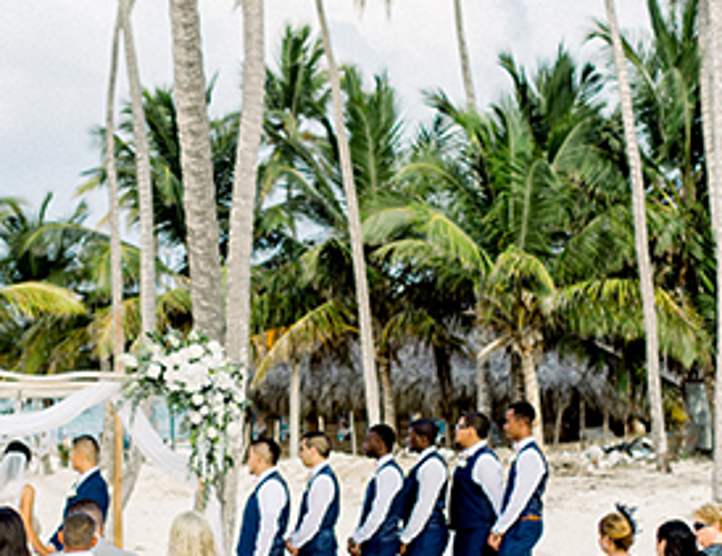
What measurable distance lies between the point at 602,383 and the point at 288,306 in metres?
6.08

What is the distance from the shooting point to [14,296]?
74.1ft

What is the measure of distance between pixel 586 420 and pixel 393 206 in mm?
6847

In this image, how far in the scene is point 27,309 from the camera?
75.4 ft

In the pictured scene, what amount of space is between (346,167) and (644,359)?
24.5 feet

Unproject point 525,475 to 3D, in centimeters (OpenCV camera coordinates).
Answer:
(99, 120, 971)

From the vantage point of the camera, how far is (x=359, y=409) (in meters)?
30.2

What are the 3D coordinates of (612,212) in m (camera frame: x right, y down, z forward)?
(3.88, -1.00, 25.46)

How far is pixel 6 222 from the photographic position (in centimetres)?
2748

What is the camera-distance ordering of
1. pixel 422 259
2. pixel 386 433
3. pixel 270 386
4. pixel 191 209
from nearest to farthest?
pixel 386 433 < pixel 191 209 < pixel 422 259 < pixel 270 386

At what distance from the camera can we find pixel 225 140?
1152 inches

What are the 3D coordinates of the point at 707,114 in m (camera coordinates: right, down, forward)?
(4.15, -1.95, 20.03)

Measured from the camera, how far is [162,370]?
1084 cm

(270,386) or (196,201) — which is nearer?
(196,201)

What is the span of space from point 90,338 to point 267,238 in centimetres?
372

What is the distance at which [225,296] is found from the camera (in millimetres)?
13834

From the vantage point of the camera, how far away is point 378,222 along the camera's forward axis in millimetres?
25480

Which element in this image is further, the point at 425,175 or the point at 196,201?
the point at 425,175

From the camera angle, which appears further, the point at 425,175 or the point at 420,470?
the point at 425,175

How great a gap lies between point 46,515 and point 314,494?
35.7 ft

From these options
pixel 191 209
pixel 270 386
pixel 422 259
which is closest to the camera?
pixel 191 209

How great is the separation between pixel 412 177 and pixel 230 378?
16357 mm

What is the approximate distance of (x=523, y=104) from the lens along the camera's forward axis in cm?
2888
